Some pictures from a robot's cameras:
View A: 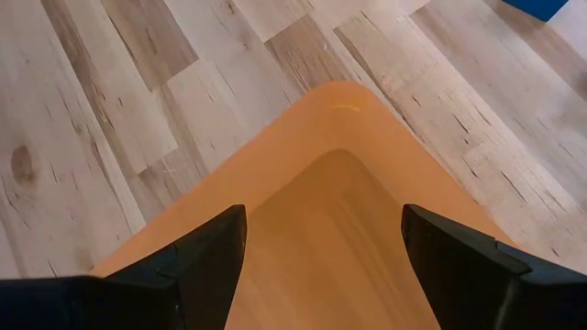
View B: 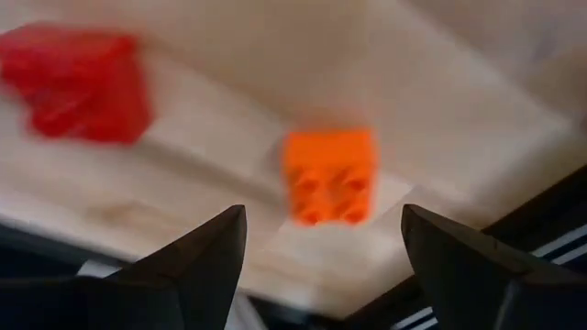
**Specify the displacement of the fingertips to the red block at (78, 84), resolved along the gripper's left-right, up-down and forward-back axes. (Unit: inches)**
left 3, then up 2, then back 0

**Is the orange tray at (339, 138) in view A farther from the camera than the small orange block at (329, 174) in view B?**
Yes

